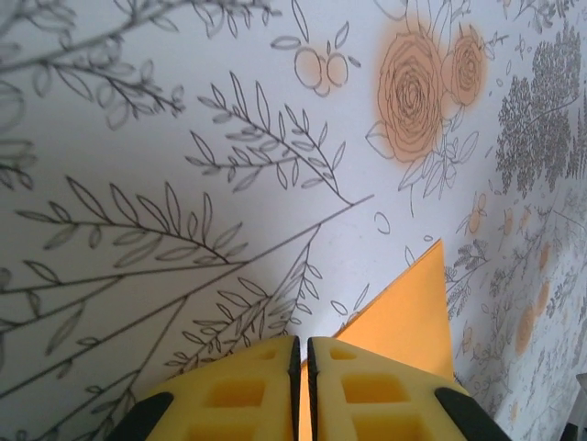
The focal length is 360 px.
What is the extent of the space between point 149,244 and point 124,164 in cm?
1.5

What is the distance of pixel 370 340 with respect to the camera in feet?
0.398

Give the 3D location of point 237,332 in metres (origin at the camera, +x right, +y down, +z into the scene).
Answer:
(-0.014, 0.026, 0.084)

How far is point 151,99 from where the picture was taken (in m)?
0.064

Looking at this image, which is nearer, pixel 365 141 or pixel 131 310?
pixel 131 310

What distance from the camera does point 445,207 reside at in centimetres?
14.5

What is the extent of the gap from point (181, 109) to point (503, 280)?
20.9cm

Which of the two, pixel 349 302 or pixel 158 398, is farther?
pixel 349 302

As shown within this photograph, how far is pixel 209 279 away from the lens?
0.252 feet

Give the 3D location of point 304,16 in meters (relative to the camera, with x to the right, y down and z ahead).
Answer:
(0.002, -0.048, 0.084)

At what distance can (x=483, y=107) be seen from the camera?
157 millimetres

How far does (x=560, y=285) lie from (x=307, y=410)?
31.2 centimetres

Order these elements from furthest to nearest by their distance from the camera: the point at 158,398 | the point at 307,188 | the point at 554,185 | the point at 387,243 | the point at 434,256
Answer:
the point at 554,185
the point at 434,256
the point at 387,243
the point at 307,188
the point at 158,398

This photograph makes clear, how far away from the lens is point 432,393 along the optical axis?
6.2 centimetres

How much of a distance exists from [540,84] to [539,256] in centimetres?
12.1

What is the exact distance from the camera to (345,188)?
4.03 inches

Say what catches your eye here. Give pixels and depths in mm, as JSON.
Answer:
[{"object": "paper", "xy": [407, 308], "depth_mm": 136}]

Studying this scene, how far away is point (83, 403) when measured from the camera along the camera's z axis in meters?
0.063
